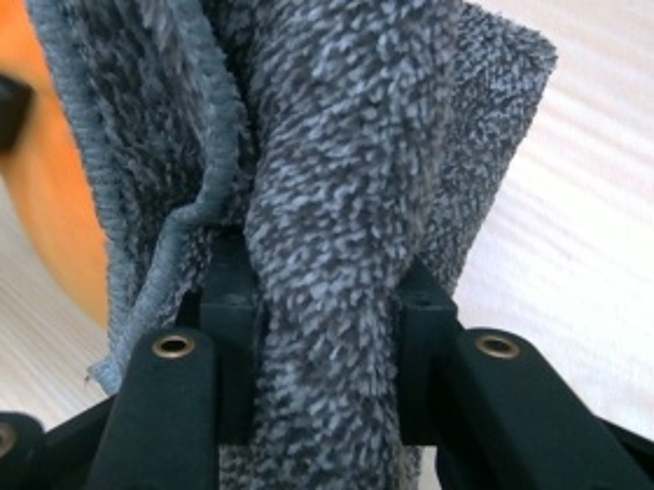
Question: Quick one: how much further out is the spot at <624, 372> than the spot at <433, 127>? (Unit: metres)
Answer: 0.121 m

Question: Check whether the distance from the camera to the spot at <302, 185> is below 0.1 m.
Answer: Yes

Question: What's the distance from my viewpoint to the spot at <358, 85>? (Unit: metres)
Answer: 0.069 m

